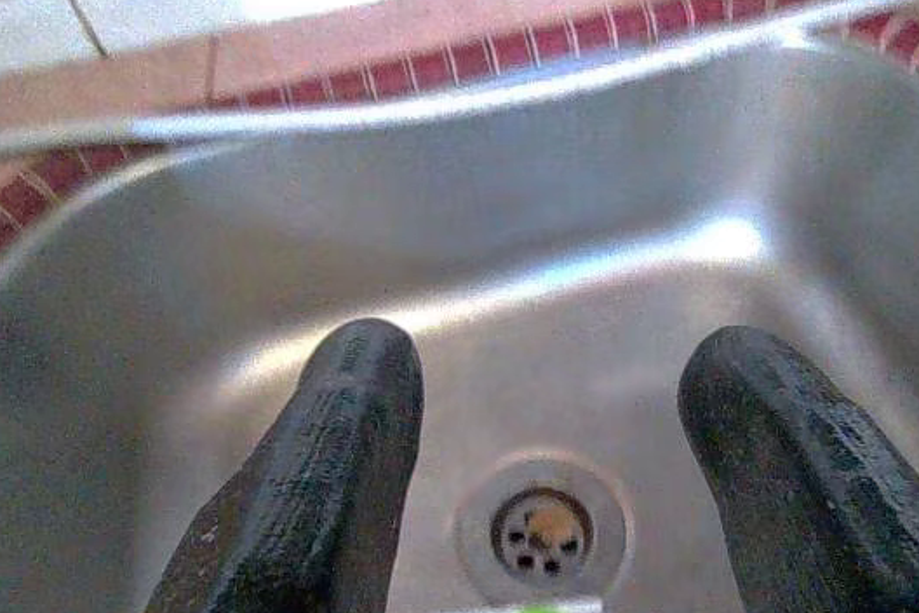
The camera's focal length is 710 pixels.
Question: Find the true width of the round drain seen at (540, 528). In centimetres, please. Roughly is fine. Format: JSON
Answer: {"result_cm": 8}

